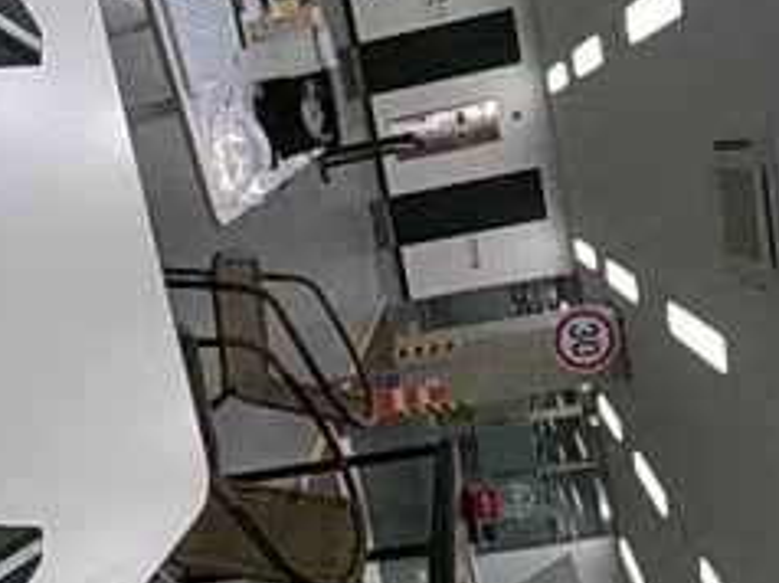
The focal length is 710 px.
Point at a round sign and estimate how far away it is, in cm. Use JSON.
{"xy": [587, 332], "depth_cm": 483.8}
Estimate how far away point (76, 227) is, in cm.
54.1
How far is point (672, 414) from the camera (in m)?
6.42
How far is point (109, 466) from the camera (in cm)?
53.0
